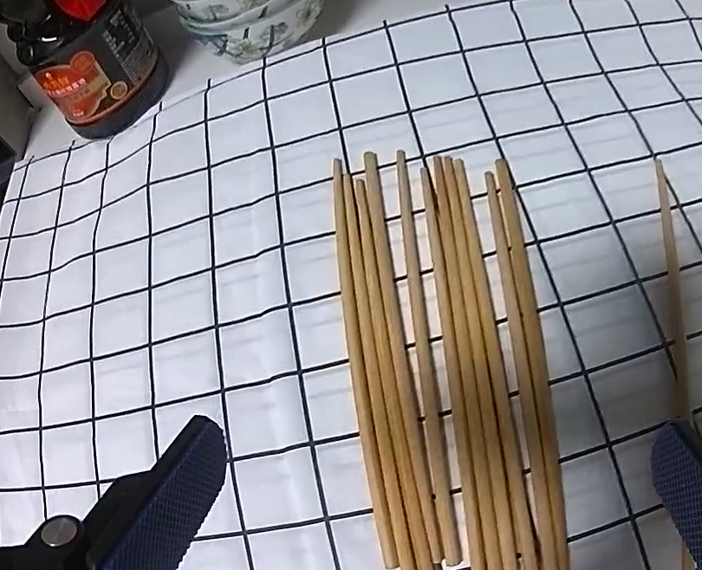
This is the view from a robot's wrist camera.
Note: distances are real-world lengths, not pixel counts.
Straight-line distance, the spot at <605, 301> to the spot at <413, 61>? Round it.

21 centimetres

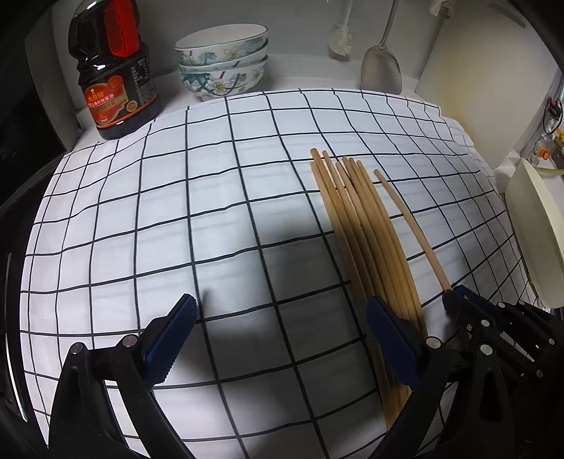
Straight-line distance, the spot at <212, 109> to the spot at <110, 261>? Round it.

19 centimetres

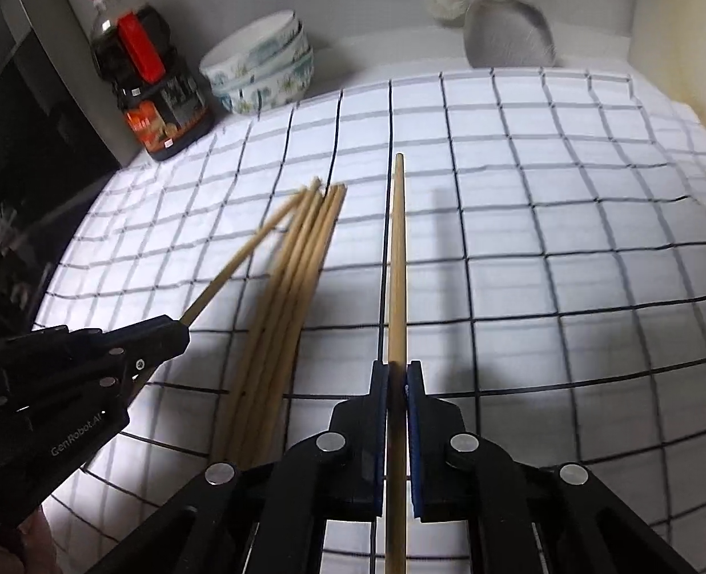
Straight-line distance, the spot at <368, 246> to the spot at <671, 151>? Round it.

27 centimetres

